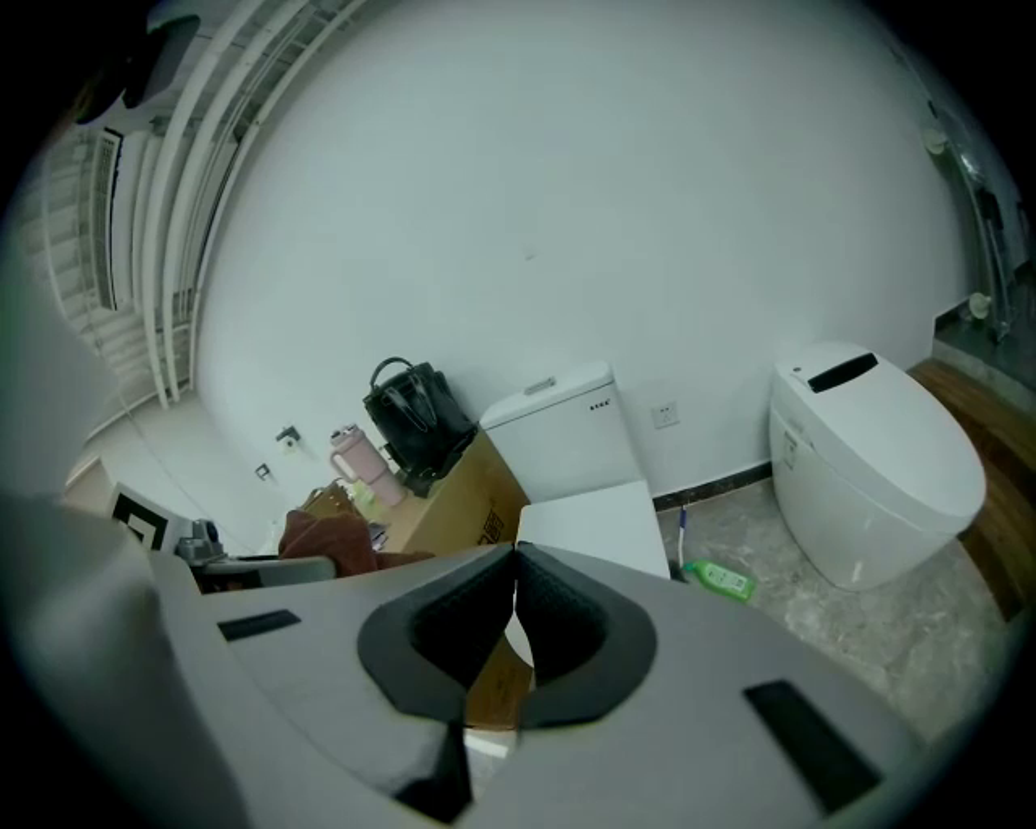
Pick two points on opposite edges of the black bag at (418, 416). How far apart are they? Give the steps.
Real size: about 24.0 cm
Edge pixels: (384, 438), (451, 396)
Size in pixels = sqrt((451 - 384)^2 + (438 - 396)^2) = 79 px
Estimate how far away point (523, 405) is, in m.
0.588
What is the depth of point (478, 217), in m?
0.575
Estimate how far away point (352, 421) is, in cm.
104.2
